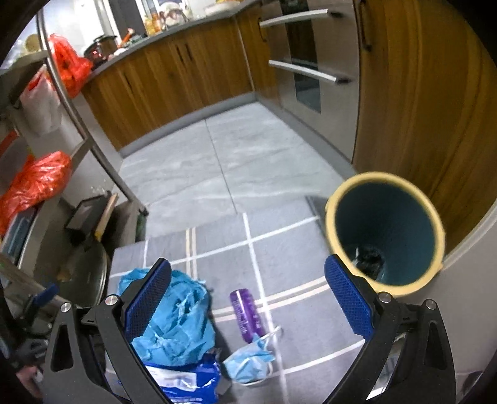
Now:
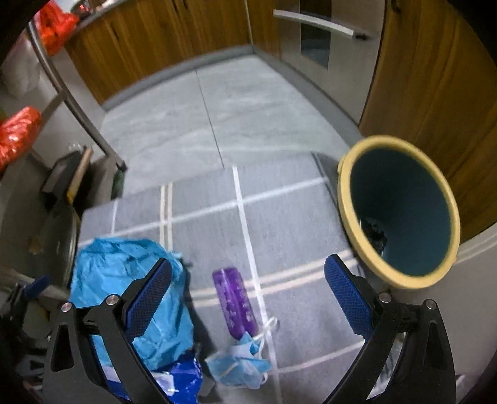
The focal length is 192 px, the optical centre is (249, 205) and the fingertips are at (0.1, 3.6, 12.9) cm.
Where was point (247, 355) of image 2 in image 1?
[256, 350]
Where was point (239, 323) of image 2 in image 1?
[250, 331]
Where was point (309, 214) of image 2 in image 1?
[304, 246]
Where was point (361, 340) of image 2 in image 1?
[360, 341]
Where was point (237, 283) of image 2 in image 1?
[249, 300]
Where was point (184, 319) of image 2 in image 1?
[207, 328]
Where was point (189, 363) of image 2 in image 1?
[210, 363]
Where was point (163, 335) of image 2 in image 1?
[191, 338]
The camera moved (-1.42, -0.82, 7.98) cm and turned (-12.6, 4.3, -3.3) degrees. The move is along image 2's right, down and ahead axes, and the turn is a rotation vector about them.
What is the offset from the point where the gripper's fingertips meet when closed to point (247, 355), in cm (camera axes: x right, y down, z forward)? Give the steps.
Same point in image 1: (256, 350)
Lens distortion: large, but it has little effect on this depth
Without the rotation = (256, 350) rotated by (12.6, -4.3, 3.3) degrees = (235, 292)
Parallax in y = 292 - 355 = -63 px
Pixels from centre = 292 - 205 = 87 px
Depth = (focal length · move down - pixels from centre · move ahead) / parallax = (192 · (-0.82) - 87 · 7.98) / (-63) = (-157.44 - 694.26) / (-63) = -851.7 / (-63) = 13.5 cm
Right of the camera ≈ -0.2 cm
Down from the camera ≈ 13.6 cm
Offset = (right, down, depth) - fingertips = (-0.2, 13.6, 13.5) - (0.1, 3.6, 12.9) = (-0.3, 10.0, 0.6) cm
Between the fingers? no
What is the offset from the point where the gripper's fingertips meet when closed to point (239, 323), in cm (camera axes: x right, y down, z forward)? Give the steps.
Same point in image 1: (250, 331)
Lens distortion: too large to triangulate
Depth ≈ 18.1 cm
Right of the camera ≈ -1.2 cm
Down from the camera ≈ 13.0 cm
Offset = (right, down, depth) - fingertips = (-1.2, 13.0, 18.1) - (0.1, 3.6, 12.9) = (-1.3, 9.4, 5.2) cm
Between the fingers? no
